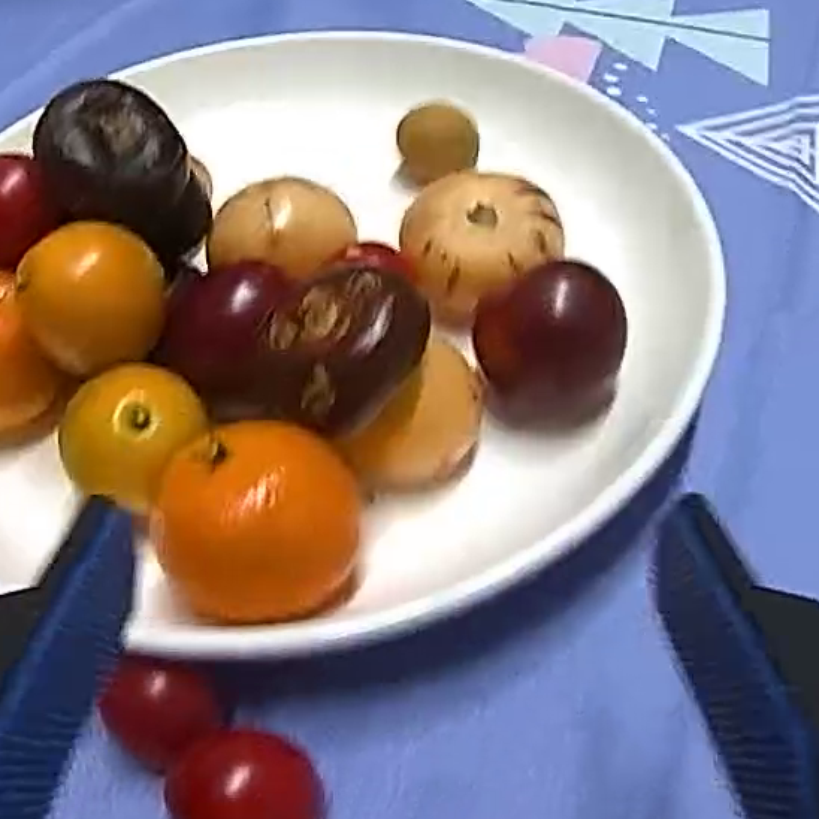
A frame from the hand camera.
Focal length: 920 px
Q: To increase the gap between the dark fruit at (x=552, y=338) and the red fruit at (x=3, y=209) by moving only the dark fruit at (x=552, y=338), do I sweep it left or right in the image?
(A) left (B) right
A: B
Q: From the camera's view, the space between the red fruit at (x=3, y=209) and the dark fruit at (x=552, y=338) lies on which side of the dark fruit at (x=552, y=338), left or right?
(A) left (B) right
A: A
